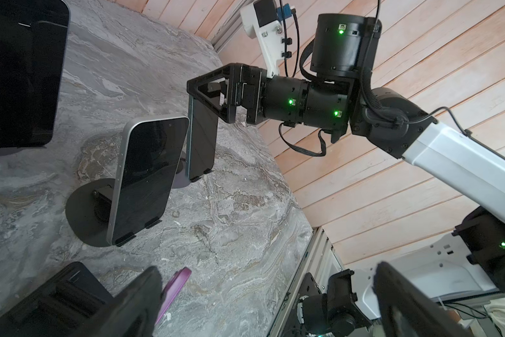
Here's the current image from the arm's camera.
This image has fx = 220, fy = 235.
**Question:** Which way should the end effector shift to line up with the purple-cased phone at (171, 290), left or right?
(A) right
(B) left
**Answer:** B

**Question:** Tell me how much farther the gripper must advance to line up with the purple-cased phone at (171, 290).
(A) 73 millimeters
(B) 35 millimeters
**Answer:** B

